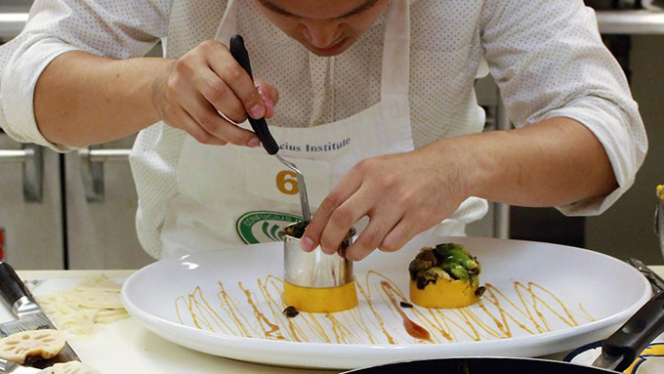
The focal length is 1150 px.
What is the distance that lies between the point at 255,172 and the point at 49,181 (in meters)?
1.12

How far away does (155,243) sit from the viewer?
184 centimetres

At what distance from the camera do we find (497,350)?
44.9 inches

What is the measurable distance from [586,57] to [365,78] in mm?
320

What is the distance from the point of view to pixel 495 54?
164 cm

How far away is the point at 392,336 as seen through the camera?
126 centimetres

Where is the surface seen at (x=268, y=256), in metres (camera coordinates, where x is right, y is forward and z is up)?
(-0.08, 1.50, -0.09)

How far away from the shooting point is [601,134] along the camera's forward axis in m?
1.47

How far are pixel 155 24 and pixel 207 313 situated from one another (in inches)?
19.3

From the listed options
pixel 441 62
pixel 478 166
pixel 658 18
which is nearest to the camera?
pixel 478 166

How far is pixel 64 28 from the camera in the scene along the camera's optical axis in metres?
1.56

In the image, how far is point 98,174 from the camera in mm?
2625

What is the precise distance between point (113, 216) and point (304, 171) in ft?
3.75

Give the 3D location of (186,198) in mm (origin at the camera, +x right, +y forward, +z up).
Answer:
(-223, 1755, -18)

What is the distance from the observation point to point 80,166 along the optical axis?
262 cm

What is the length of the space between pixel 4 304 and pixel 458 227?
0.73 m

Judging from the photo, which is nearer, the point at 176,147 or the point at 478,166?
the point at 478,166

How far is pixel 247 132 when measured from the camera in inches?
52.5

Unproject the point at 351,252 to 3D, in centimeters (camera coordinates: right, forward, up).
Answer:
(2, 129, -7)

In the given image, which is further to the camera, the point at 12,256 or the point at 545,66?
the point at 12,256

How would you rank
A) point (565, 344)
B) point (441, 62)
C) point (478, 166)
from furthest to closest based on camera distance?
point (441, 62) → point (478, 166) → point (565, 344)

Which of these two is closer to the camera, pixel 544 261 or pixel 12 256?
pixel 544 261

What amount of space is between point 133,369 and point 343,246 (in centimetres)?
27
